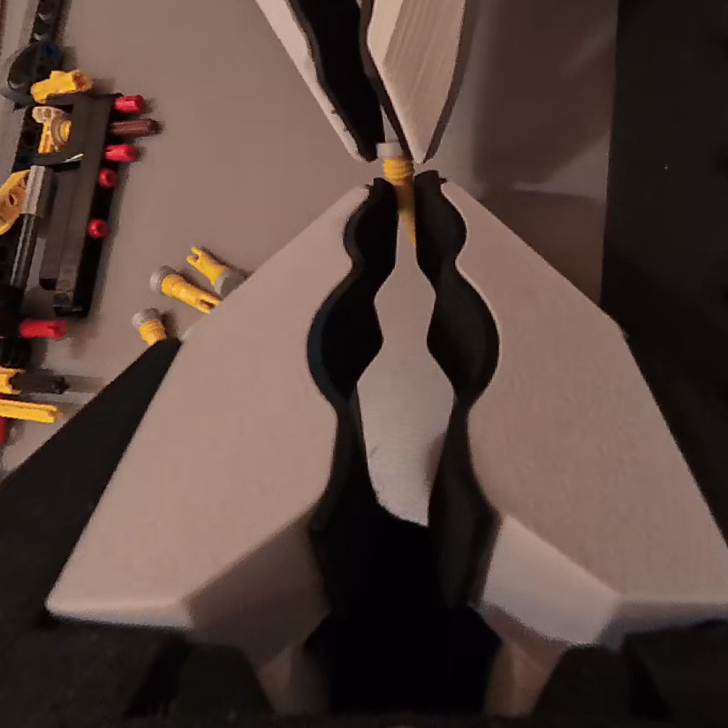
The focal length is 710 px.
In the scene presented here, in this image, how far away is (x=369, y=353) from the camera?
0.388 ft

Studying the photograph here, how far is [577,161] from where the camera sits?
14.4 cm

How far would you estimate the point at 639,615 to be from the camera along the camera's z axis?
6.6 centimetres

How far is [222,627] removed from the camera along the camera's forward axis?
2.68 inches

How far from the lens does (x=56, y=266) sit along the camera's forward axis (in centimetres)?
21.8

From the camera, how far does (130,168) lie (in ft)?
0.721

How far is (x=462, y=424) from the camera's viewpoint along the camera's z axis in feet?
0.283

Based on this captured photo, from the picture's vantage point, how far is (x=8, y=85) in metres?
0.233
